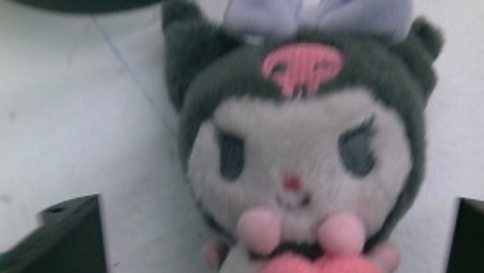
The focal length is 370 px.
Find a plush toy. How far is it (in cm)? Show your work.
Location: (301, 83)
Opposite edges: (194, 193), (416, 191)
Apparent size = sqrt((416 - 194)^2 + (193 - 191)^2) = 222 px
Real size: about 5.3 cm
Distance = focal length * real size / apparent size = 370 * 5.3 / 222 = 8.8 cm
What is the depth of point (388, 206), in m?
0.08
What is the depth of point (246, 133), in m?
0.08
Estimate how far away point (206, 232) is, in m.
0.13
